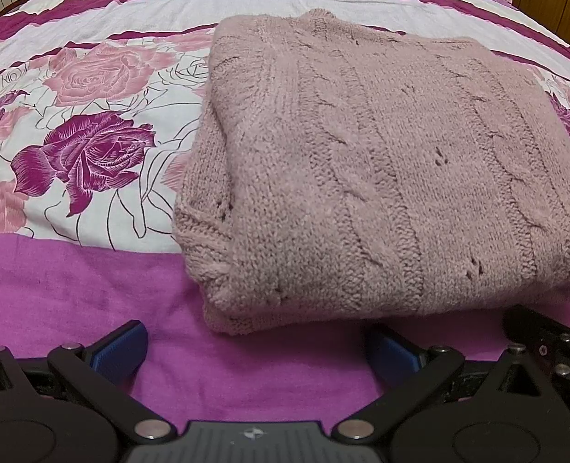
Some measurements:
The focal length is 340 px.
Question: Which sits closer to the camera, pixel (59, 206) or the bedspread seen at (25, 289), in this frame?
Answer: The bedspread seen at (25, 289)

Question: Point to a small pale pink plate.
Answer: Not in the image

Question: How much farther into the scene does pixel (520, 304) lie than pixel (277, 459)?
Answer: ~74 mm

